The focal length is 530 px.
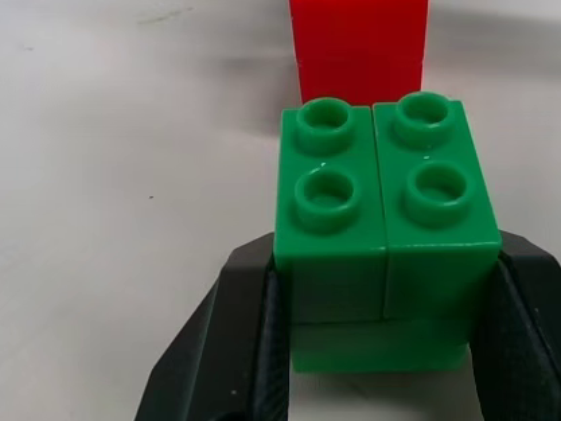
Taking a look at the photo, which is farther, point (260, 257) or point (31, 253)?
point (31, 253)

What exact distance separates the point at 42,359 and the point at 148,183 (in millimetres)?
48

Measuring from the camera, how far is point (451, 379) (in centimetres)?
8.9

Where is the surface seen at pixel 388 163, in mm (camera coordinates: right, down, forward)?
(18, -8, 87)

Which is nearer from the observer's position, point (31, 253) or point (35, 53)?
point (31, 253)

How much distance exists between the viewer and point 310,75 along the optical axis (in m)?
0.14

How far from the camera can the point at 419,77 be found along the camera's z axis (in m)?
0.14

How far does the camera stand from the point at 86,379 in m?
0.10

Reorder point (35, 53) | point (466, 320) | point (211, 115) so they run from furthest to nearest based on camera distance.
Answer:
point (35, 53), point (211, 115), point (466, 320)

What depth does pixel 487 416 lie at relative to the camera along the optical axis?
0.08 metres

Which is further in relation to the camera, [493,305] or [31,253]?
[31,253]

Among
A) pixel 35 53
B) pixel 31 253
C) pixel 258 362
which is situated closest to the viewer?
pixel 258 362

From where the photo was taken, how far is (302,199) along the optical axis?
7.9 cm

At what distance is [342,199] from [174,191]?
2.38 inches

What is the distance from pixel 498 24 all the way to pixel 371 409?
132 mm

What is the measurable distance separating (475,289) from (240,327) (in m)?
0.04

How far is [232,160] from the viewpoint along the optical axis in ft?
0.45

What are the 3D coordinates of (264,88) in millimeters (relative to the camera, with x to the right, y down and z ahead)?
(-4, -36, 157)

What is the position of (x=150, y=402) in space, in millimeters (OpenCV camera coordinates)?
(-15, 23, 64)

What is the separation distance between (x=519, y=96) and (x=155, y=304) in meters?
0.11

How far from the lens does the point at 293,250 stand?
77 millimetres

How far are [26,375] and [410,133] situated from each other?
0.09 m

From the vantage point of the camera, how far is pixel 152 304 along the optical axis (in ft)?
0.36
